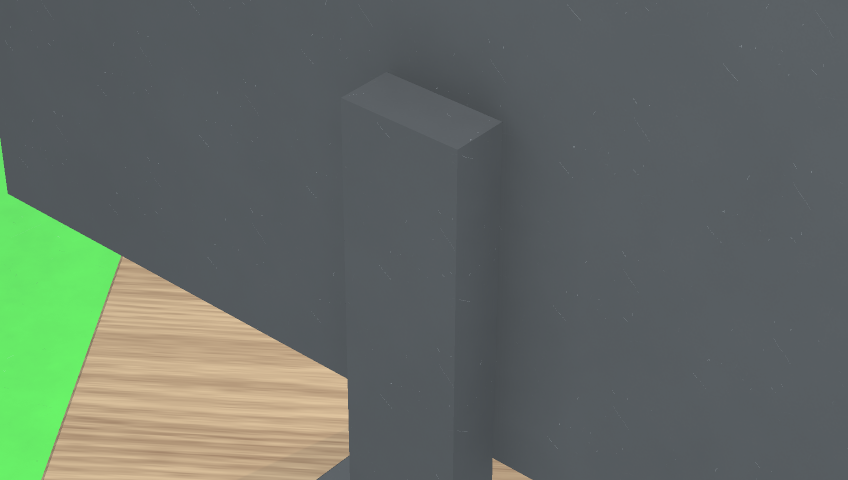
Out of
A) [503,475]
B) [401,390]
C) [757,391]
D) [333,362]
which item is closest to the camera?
[757,391]

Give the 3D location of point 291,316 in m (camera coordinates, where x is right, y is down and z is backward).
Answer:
(-0.056, 0.033, -0.862)

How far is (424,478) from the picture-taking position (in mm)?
804

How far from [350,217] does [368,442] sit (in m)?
0.106

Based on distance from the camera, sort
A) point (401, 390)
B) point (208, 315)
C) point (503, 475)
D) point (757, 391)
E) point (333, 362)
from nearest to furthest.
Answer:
point (757, 391) → point (401, 390) → point (333, 362) → point (503, 475) → point (208, 315)

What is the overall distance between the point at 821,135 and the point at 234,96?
0.277 metres

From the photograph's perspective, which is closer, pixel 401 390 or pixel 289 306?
pixel 401 390

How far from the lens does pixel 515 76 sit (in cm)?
71.0

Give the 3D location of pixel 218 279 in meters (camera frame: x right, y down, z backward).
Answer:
(-0.090, 0.017, -0.887)

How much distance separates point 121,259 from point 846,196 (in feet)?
1.934

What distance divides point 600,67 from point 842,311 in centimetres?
11.4

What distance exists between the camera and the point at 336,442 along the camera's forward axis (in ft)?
3.312

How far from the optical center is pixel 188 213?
880mm

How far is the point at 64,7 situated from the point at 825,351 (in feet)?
1.240

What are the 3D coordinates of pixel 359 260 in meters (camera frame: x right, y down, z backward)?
(-0.025, 0.008, -0.771)

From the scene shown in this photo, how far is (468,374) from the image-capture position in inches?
30.36

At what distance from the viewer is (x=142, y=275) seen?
1128 mm

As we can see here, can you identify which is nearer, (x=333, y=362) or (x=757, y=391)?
(x=757, y=391)

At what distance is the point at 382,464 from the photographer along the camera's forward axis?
2.687 feet

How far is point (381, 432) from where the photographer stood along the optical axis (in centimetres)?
81.0

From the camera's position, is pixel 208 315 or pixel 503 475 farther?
pixel 208 315

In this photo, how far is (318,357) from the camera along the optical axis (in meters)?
0.862

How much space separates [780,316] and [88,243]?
163.8cm
